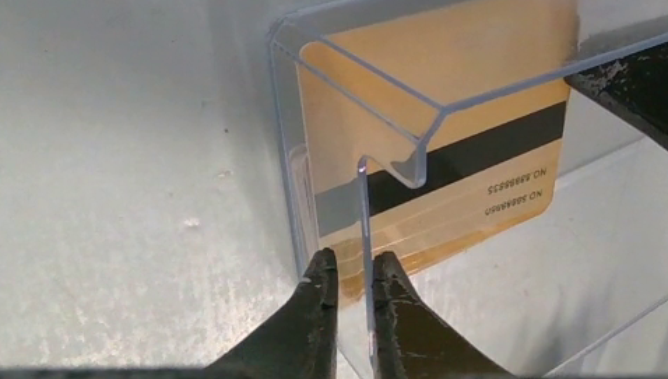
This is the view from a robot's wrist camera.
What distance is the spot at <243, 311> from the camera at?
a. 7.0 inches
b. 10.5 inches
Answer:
a
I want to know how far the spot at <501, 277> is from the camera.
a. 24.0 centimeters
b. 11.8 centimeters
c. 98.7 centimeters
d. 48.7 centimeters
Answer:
a
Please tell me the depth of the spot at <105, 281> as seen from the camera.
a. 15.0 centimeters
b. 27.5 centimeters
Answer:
a
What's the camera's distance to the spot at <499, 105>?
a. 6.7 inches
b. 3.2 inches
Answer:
a
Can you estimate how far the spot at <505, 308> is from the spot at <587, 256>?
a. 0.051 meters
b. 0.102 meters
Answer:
a
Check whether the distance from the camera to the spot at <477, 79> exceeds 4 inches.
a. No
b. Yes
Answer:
b
